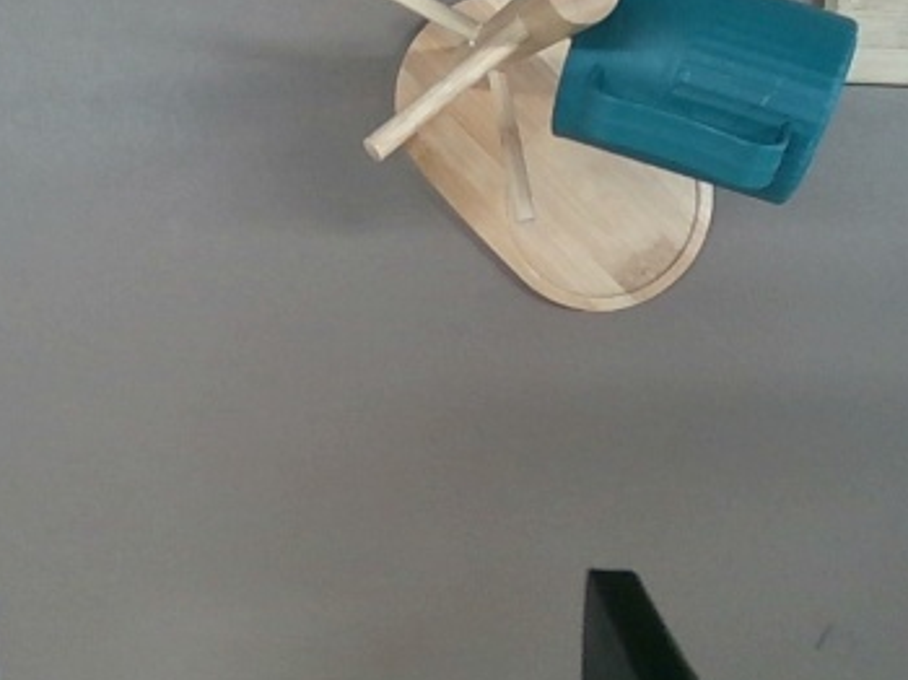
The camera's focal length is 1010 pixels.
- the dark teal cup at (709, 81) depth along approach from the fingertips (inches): 8.2
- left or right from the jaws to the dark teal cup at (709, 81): right
